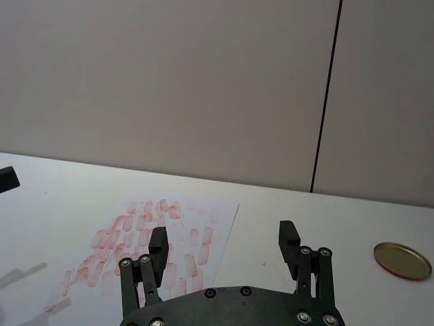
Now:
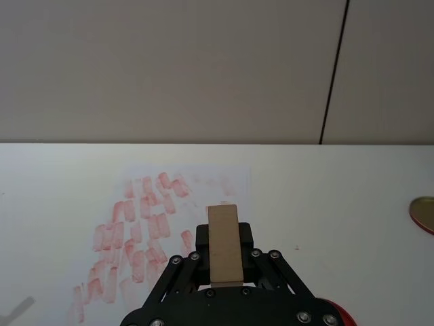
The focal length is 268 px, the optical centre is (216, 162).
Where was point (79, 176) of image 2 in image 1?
[96, 193]
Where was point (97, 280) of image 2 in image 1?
[86, 268]
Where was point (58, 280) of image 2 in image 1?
[56, 264]
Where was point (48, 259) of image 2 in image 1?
[53, 248]
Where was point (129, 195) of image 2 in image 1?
[131, 212]
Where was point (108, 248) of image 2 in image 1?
[102, 247]
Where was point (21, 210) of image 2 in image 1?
[44, 211]
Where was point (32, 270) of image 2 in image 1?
[39, 254]
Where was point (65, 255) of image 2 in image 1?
[67, 247]
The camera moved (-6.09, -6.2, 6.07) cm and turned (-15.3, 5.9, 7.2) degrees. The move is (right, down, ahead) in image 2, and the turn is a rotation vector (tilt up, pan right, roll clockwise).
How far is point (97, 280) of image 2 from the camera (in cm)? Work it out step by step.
Same point in image 1: (86, 268)
Lens distortion: small
With the camera's turn undone = (86, 268) rotated by (15.3, -5.9, -7.2) degrees = (71, 211)
Disparity in y = 211 - 280 = -69 px
Pixels from centre = 211 - 162 = 49 px
Depth = (focal length * move down - pixels from centre * move ahead) / disparity = (268 * (-6.2) - 49 * 6.07) / (-69) = (-1661.6 - 297.43) / (-69) = -1959.03 / (-69) = 28.4 cm
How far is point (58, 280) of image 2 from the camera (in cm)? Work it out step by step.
Same point in image 1: (56, 264)
Lens distortion: small
With the camera's turn undone = (56, 264) rotated by (15.3, -5.9, -7.2) degrees = (40, 212)
Disparity in y = 212 - 280 = -68 px
Pixels from centre = 212 - 162 = 50 px
Depth = (focal length * move down - pixels from centre * move ahead) / disparity = (268 * (-6.2) - 50 * 6.07) / (-68) = (-1661.6 - 303.5) / (-68) = -1965.1 / (-68) = 28.9 cm
